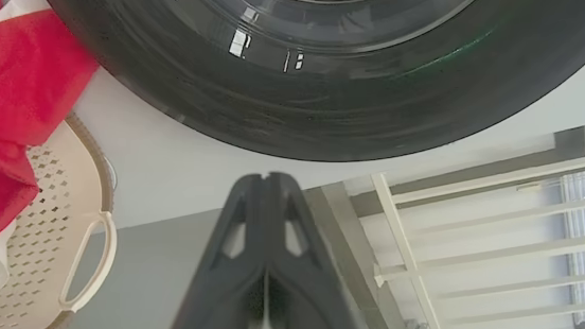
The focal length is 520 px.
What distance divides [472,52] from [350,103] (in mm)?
107

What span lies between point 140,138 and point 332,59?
23.3 centimetres

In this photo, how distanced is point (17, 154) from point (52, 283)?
13.1 cm

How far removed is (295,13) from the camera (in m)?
0.46

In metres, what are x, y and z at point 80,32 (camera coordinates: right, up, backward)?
(-0.177, 0.111, -0.419)

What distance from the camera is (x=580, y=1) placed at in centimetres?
38.0

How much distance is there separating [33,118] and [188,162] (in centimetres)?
17.1

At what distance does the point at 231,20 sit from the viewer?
450 mm

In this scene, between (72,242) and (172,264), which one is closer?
(72,242)

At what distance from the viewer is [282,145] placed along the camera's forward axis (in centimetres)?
47.3

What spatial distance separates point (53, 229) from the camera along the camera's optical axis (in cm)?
54.0

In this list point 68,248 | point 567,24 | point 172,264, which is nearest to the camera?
point 567,24

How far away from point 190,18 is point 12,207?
222mm

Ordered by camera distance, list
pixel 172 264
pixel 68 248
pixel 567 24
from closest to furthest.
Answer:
pixel 567 24 < pixel 68 248 < pixel 172 264

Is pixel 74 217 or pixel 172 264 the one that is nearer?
pixel 74 217

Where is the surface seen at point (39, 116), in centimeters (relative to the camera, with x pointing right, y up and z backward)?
(-23.0, 4.4, -45.7)

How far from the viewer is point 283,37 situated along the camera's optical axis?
0.46 meters

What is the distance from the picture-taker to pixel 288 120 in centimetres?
46.0

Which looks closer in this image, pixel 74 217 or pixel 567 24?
pixel 567 24

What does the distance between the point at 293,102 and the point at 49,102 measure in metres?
0.22

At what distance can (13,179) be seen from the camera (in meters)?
0.43

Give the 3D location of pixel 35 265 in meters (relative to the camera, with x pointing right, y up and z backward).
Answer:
(-0.260, -0.103, -0.514)

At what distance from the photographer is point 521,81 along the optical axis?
415 millimetres
